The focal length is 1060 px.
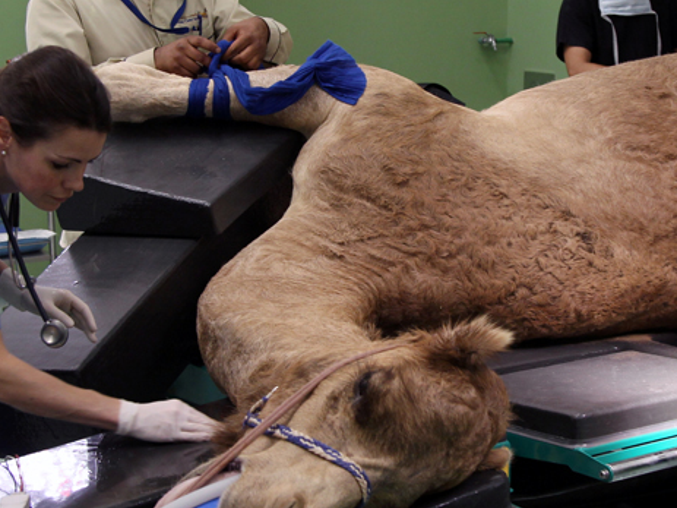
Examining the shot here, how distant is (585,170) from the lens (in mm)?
2363

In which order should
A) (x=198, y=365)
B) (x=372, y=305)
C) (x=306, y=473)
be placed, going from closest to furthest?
1. (x=306, y=473)
2. (x=372, y=305)
3. (x=198, y=365)

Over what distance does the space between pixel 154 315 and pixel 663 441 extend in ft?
3.14

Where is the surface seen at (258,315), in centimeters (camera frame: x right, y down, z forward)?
(-14, 11, 184)

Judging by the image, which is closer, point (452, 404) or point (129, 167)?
point (452, 404)

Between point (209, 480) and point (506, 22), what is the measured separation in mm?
4961

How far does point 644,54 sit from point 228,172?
5.95 feet

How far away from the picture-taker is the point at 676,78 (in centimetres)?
253

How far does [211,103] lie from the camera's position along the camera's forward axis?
2295mm

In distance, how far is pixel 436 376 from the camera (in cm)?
156

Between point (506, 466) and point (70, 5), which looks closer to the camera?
point (506, 466)

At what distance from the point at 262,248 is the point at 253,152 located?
0.32m

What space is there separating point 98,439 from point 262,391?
0.99ft

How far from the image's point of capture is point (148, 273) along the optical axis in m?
2.07

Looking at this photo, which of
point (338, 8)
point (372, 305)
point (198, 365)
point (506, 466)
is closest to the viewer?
point (506, 466)

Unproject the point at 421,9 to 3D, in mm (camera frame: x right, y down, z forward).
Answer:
(444, -1305, 5674)

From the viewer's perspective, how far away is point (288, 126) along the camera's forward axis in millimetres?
2340

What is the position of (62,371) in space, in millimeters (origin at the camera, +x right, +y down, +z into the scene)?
(-485, 205, 1851)

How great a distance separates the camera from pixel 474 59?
594 cm

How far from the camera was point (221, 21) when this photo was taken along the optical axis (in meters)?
2.95

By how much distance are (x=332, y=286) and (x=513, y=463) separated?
615mm

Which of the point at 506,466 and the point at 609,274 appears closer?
the point at 506,466

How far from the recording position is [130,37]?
9.13ft
